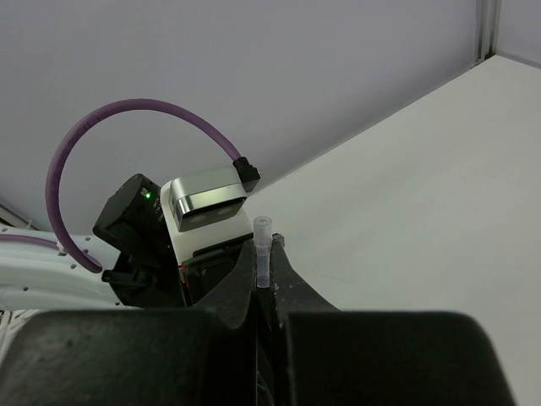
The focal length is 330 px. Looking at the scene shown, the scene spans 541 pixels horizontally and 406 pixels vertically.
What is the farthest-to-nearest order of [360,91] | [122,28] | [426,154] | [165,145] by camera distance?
[360,91] > [165,145] > [426,154] > [122,28]

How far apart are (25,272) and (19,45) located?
1.114 feet

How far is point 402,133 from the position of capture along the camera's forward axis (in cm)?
65.2

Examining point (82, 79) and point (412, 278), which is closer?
point (412, 278)

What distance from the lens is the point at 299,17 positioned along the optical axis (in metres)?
0.57

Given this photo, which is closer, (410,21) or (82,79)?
(82,79)

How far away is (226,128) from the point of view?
2.163ft

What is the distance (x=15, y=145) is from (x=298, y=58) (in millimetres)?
518

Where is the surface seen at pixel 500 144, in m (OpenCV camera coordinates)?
(0.387, -0.100, 0.548)

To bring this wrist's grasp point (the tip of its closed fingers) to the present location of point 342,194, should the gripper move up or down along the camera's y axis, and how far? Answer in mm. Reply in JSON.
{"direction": "up", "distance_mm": 37}

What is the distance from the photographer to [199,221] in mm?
213

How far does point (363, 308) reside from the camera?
0.46 metres

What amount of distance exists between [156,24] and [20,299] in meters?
0.43

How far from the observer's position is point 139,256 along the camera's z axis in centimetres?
29.5

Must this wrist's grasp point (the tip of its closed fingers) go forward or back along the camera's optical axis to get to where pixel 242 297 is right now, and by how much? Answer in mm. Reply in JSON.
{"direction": "back", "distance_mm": 63}

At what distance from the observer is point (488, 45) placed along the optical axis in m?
0.71

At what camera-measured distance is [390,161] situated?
617 mm

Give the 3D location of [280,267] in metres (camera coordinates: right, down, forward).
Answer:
(0.004, 0.022, 0.112)

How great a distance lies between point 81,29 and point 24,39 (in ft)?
0.26

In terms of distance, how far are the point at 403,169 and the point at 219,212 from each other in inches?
18.53

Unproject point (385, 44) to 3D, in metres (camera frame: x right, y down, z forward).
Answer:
(0.233, -0.320, 0.659)

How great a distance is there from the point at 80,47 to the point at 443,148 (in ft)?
2.03

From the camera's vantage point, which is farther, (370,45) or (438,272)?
(370,45)

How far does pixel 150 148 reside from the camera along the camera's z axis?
2.074ft

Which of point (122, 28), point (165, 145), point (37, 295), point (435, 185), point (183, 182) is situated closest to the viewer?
point (183, 182)

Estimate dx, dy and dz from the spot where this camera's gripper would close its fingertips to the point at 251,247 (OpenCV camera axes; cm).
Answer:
(-0.5, -0.3, -1.0)

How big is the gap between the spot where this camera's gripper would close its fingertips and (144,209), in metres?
0.15
